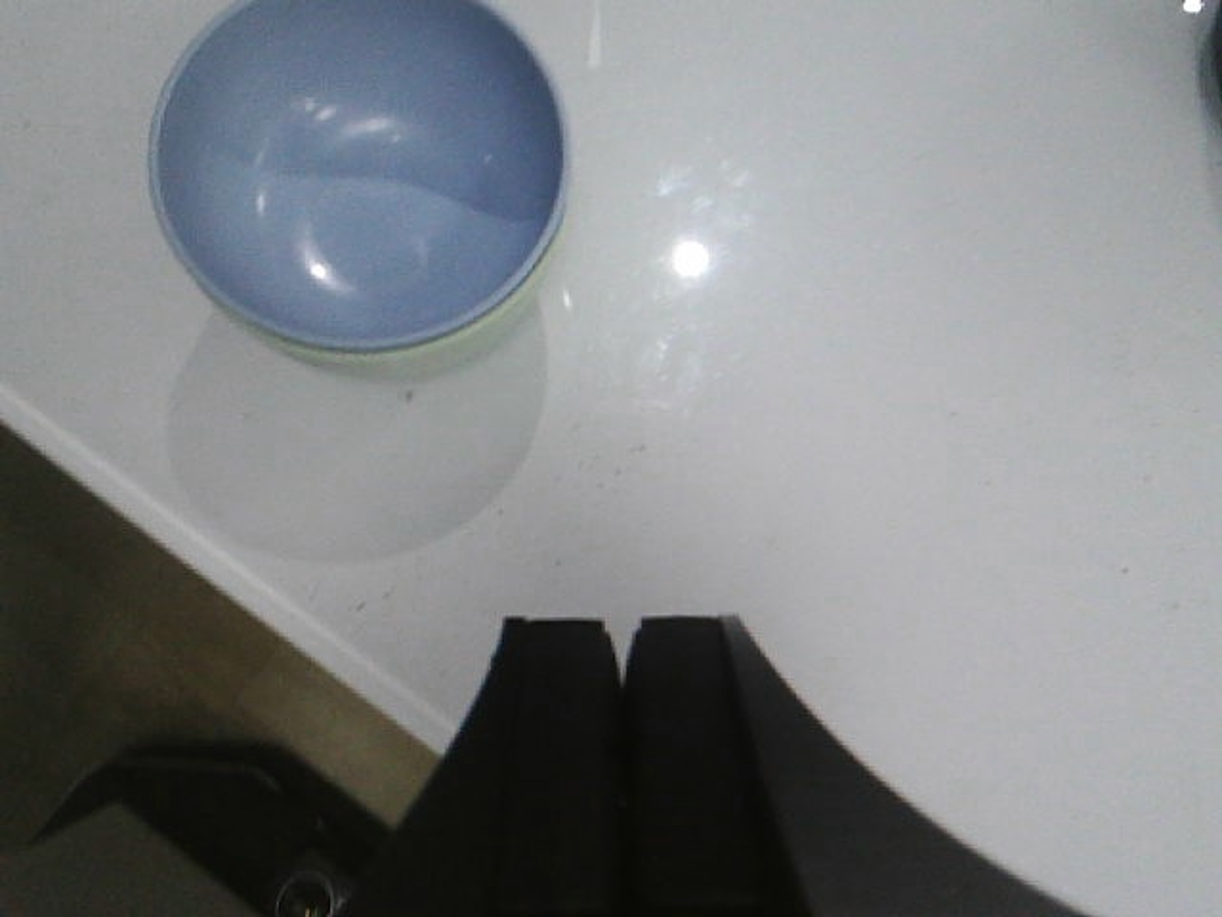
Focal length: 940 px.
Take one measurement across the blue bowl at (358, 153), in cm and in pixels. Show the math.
Actual size ≈ 13.4 cm
Edge pixels: (151, 176), (564, 176)
Size in pixels = 564 − 151 = 413 px
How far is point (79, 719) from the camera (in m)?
0.977
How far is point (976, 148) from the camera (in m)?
0.416
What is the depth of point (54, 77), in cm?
41.1
